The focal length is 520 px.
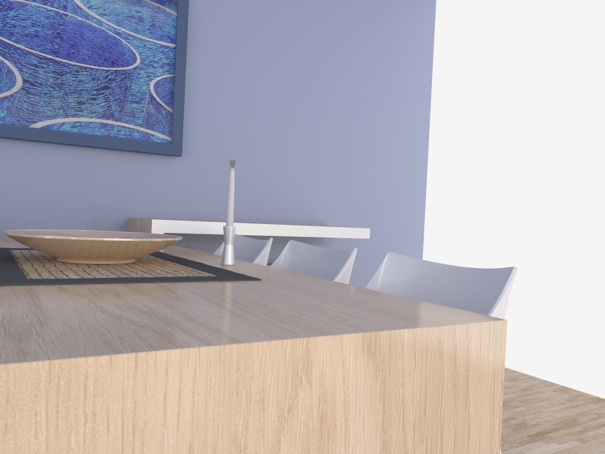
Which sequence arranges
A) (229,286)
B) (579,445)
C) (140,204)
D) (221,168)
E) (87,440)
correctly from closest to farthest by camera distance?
(87,440) → (229,286) → (579,445) → (140,204) → (221,168)

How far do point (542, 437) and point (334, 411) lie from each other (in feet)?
6.22

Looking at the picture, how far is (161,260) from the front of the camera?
1700mm

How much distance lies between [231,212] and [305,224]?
69.8 inches

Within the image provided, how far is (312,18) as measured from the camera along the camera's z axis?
134 inches

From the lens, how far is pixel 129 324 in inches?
28.6

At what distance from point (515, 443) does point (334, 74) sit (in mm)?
2434

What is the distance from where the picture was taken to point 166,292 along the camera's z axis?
1.03 metres

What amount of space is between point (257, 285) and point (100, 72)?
6.49 feet

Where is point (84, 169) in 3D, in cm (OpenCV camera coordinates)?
(-114, -30, 273)

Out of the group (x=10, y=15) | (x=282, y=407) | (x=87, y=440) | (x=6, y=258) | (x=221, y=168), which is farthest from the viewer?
(x=221, y=168)

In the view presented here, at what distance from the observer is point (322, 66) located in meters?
3.45

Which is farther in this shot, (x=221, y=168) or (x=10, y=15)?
(x=221, y=168)

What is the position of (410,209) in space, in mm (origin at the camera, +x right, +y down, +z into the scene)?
(802, -130, 3896)

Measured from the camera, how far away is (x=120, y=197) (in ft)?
9.27

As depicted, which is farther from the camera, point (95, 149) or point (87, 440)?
point (95, 149)

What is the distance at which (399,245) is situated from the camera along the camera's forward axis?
12.6 ft

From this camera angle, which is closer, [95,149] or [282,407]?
[282,407]

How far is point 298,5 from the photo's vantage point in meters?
3.34

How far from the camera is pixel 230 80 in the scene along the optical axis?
3123 mm

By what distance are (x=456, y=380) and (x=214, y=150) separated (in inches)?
97.2

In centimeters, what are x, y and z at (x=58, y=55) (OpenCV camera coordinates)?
(-120, -84, 258)

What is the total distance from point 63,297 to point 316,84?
278 centimetres
